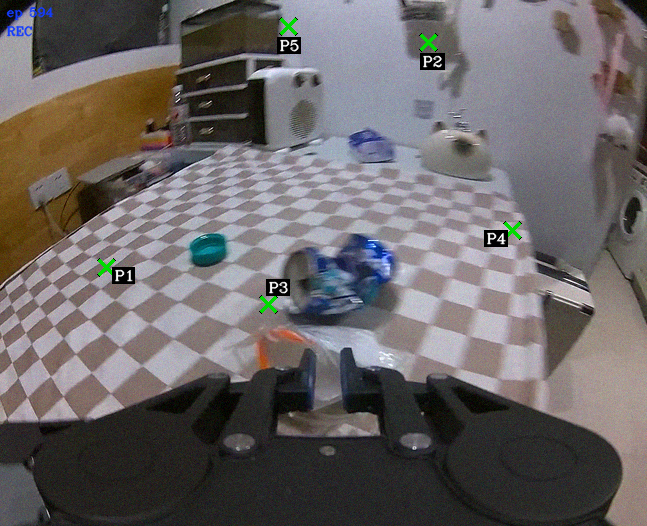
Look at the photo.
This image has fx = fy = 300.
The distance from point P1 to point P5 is 0.942 metres.
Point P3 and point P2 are 0.832 metres apart.
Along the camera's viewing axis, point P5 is 0.734 metres out.
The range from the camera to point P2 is 0.614 metres.
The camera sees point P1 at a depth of 0.340 metres.
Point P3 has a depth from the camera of 0.293 metres.
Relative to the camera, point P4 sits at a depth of 0.414 metres.
